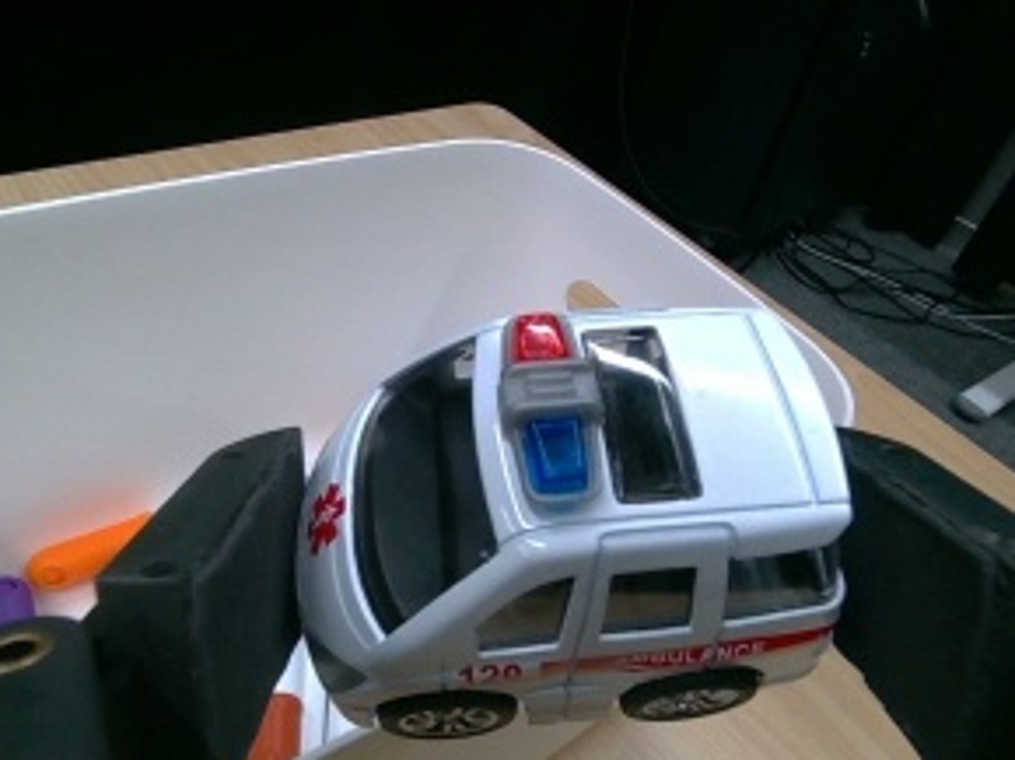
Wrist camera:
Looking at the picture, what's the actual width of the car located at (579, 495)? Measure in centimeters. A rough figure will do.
Around 6 cm.

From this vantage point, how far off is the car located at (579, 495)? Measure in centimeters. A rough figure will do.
Around 7 cm.

